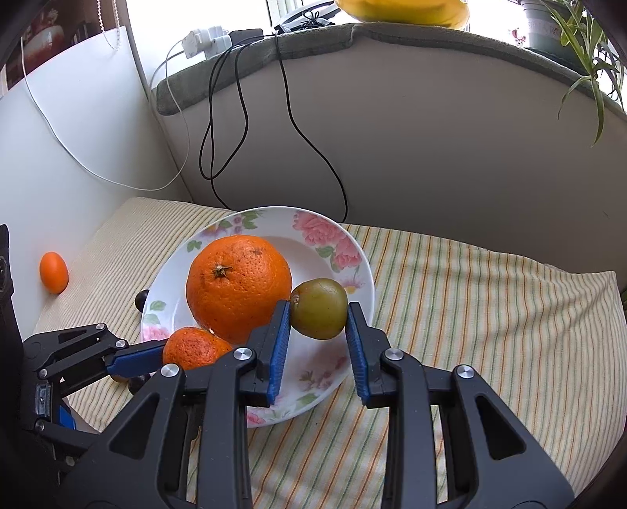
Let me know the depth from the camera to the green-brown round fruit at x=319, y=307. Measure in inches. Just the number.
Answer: 4.2
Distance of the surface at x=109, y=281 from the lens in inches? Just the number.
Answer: 9.2
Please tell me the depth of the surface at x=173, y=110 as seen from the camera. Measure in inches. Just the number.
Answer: 14.2
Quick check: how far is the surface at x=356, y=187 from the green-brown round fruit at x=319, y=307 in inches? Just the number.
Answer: 11.4
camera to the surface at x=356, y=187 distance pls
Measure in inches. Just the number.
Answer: 14.3
